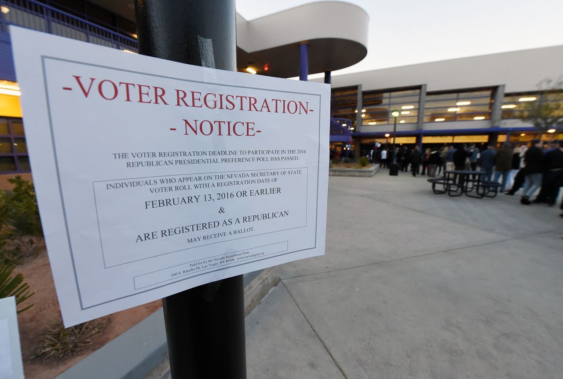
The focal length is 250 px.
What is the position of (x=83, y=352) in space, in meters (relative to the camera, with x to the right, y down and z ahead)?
(-1.46, 1.20, 1.84)

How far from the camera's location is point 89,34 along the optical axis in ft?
24.5

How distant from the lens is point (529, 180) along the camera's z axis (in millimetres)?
6953

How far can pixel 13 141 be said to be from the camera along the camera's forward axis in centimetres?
772

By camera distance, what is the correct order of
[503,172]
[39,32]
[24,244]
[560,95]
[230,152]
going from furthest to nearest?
[560,95], [503,172], [24,244], [230,152], [39,32]

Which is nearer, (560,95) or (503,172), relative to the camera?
(503,172)

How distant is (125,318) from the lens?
86.8 inches

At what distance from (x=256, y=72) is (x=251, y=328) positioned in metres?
13.2

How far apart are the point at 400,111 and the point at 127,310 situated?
27462 mm

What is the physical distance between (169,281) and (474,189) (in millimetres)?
12155

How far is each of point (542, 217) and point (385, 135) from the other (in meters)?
20.7

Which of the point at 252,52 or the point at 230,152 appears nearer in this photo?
the point at 230,152

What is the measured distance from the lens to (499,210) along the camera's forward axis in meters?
6.18

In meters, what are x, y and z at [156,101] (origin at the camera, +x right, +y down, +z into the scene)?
(-0.33, -0.23, 0.66)

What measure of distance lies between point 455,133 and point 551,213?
21.1m

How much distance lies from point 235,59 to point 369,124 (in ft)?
88.5

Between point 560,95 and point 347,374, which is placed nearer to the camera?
point 347,374

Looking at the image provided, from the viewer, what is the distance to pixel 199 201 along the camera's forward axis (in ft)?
2.44

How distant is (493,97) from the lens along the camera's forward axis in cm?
2256

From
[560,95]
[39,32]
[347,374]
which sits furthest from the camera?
[560,95]

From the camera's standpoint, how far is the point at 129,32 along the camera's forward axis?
9977 mm

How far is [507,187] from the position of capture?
9.53m

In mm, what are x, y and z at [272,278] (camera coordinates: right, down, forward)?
(-106, 997, 2797)
